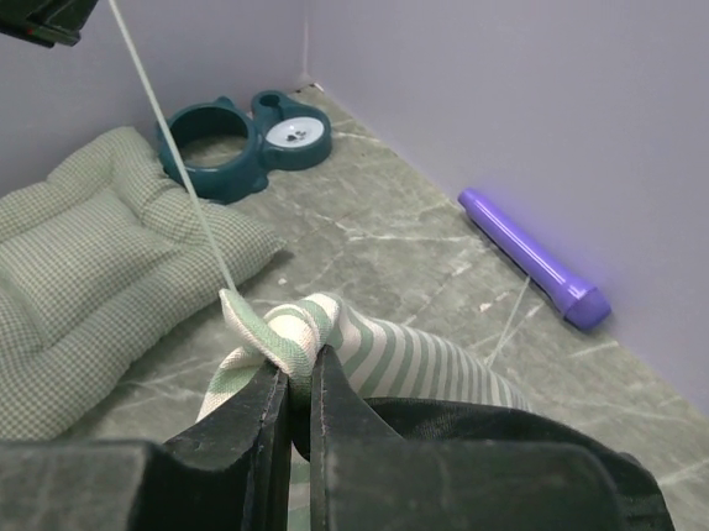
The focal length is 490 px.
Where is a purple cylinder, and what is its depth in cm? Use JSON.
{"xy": [578, 299], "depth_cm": 54.6}
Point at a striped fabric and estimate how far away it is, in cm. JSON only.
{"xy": [389, 358], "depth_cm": 16.6}
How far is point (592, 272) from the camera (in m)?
0.555
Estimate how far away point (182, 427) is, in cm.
51.9
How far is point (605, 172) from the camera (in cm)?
48.1
